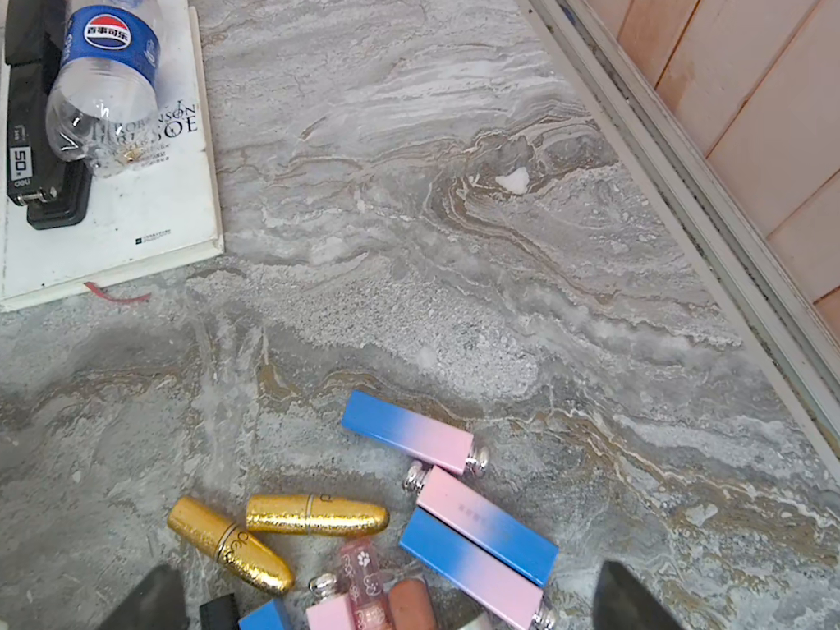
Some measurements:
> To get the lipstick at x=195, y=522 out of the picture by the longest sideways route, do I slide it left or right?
right
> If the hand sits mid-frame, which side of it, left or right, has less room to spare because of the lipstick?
left
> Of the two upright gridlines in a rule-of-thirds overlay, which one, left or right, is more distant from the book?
right
